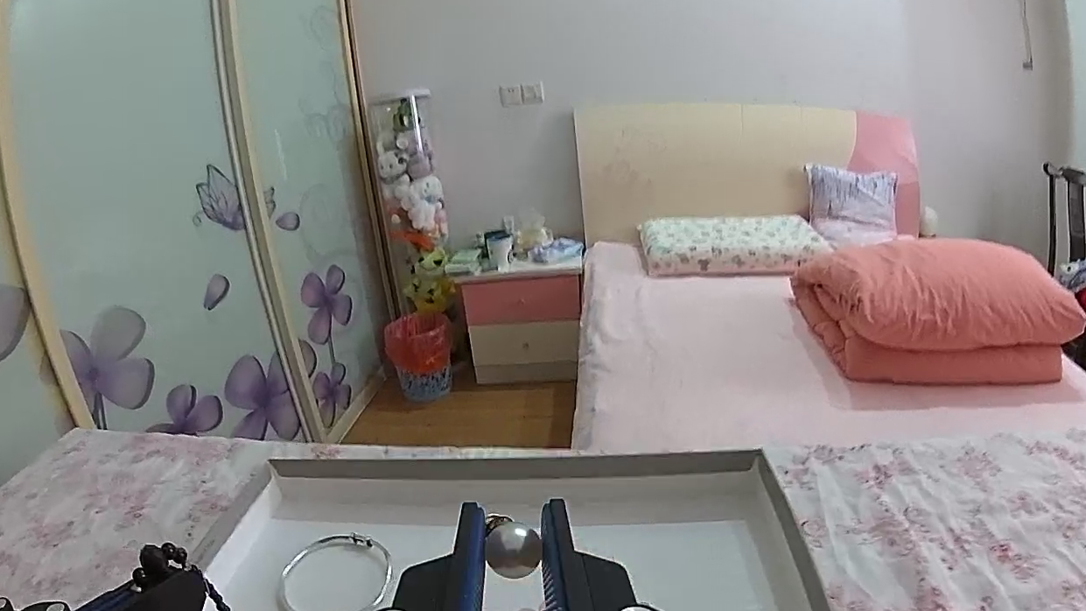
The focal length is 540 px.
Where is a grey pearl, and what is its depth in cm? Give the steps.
Location: (513, 548)
Endpoints: (510, 579), (514, 521)
Size in pixels = sqrt((514 - 510)**2 + (579 - 521)**2) = 58 px
True size ~ 1.4 cm
Depth = focal length * true size / size in pixels = 540 * 1.4 / 58 = 13.0 cm
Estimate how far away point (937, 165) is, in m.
1.708
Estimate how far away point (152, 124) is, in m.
0.983
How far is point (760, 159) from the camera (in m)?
1.830
